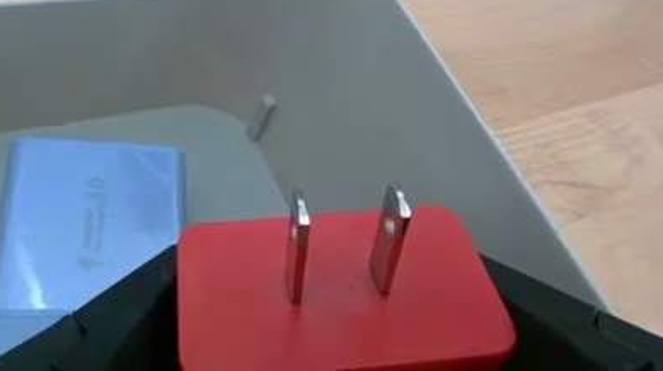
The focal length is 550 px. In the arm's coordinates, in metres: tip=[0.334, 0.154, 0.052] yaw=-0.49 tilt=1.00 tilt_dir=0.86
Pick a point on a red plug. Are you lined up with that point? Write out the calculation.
Red plug: pixel (340, 322)
Spot straight below the gripper: (309, 262)
Offset right in the image ≈ -0.008 m, after correcting for the viewing angle (in raw pixels, the point is right of the landing spot)
Offset up in the image ≈ -0.021 m
Image right, in the arm's axes = (cos(yaw), sin(yaw)) = (cos(-0.49), sin(-0.49)) = (0.882, -0.471)
Image up, in the arm's axes = (-sin(yaw), cos(yaw)) = (0.471, 0.882)
Move = offset right × image right + offset up × image up = -0.008 × (0.882, -0.471) + (-0.021) × (0.471, 0.882) = (-0.017, -0.015) m
Goal = tip + move = (0.334, 0.154) + (-0.017, -0.015) = (0.317, 0.139) m
Length of the move = √((-0.017)² + (-0.015)²) = 0.023 m
Lined up (within 0.02 m)? 0.023 ≥ 0.02, so no
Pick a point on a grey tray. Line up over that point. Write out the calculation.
Grey tray: pixel (392, 57)
Spot straight below the gripper: (309, 262)
Offset right in the image ≈ 0.019 m
Offset up in the image ≈ 0.051 m
Image right, in the arm's axes = (cos(yaw), sin(yaw)) = (cos(-0.49), sin(-0.49)) = (0.882, -0.471)
Image up, in the arm's axes = (-sin(yaw), cos(yaw)) = (0.471, 0.882)
Move = offset right × image right + offset up × image up = 0.019 × (0.882, -0.471) + 0.051 × (0.471, 0.882) = (0.041, 0.036) m
Goal = tip + move = (0.334, 0.154) + (0.041, 0.036) = (0.375, 0.190) m
Length of the move = √(0.041² + 0.036²) = 0.055 m
Lined up before moving (within 0.02 m)? 0.055 ≥ 0.02, so no
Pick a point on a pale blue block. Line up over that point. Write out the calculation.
Pale blue block: pixel (79, 237)
Spot straight below the gripper: (309, 262)
Offset right in the image ≈ -0.045 m
Offset up in the image ≈ 0.014 m
Image right, in the arm's axes = (cos(yaw), sin(yaw)) = (cos(-0.49), sin(-0.49)) = (0.882, -0.471)
Image up, in the arm's axes = (-sin(yaw), cos(yaw)) = (0.471, 0.882)
Move = offset right × image right + offset up × image up = -0.045 × (0.882, -0.471) + 0.014 × (0.471, 0.882) = (-0.033, 0.034) m
Goal = tip + move = (0.334, 0.154) + (-0.033, 0.034) = (0.301, 0.188) m
Length of the move = √((-0.033)² + 0.034²) = 0.047 m
Lined up before moving (within 0.02 m)? 0.047 ≥ 0.02, so no
